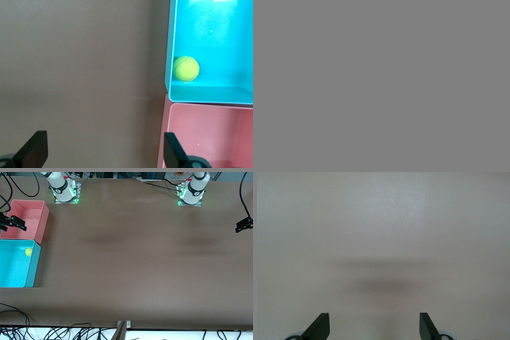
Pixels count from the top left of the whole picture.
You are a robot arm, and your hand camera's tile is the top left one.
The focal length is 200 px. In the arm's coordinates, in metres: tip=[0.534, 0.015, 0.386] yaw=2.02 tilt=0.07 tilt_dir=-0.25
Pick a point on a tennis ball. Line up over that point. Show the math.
Tennis ball: at (186, 68)
Going straight down, the gripper lands at: (121, 62)
Offset right in the image ≈ 0.162 m
Offset up in the image ≈ -0.006 m
Image right, in the arm's axes = (cos(yaw), sin(yaw)) = (cos(2.02), sin(2.02)) = (-0.434, 0.901)
Image up, in the arm's axes = (-sin(yaw), cos(yaw)) = (-0.901, -0.434)
Move = offset right × image right + offset up × image up = 0.162 × (-0.434, 0.901) + (-0.006) × (-0.901, -0.434) = (-0.065, 0.149) m
Target = tip + move = (0.534, 0.015) + (-0.065, 0.149) = (0.469, 0.164) m
Distance to move = √((-0.065)² + 0.149²) = 0.163 m
Already lined up (within 0.02 m)? 0.163 ≥ 0.02, so no
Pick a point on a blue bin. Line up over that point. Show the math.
Blue bin: at (221, 94)
Going straight down, the gripper lands at: (121, 62)
Offset right in the image ≈ 0.254 m
Offset up in the image ≈ -0.074 m
Image right, in the arm's axes = (cos(yaw), sin(yaw)) = (cos(2.02), sin(2.02)) = (-0.434, 0.901)
Image up, in the arm's axes = (-sin(yaw), cos(yaw)) = (-0.901, -0.434)
Move = offset right × image right + offset up × image up = 0.254 × (-0.434, 0.901) + (-0.074) × (-0.901, -0.434) = (-0.044, 0.261) m
Target = tip + move = (0.534, 0.015) + (-0.044, 0.261) = (0.490, 0.276) m
Distance to move = √((-0.044)² + 0.261²) = 0.265 m
Already lined up (within 0.02 m)? 0.265 ≥ 0.02, so no
